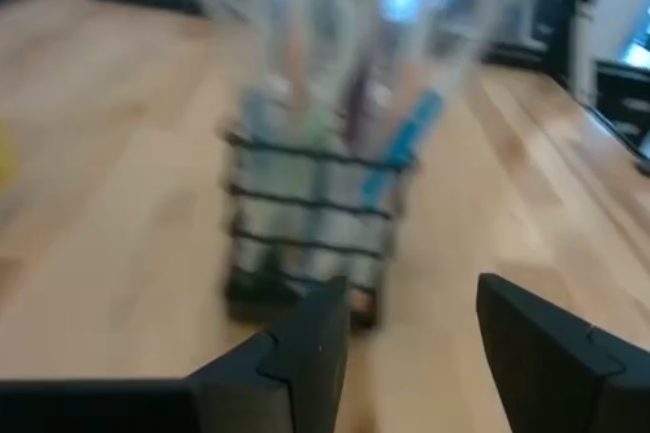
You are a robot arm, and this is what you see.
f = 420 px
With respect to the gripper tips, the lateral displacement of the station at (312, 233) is 3.9 cm left.
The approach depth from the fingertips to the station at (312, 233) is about 7.2 cm.
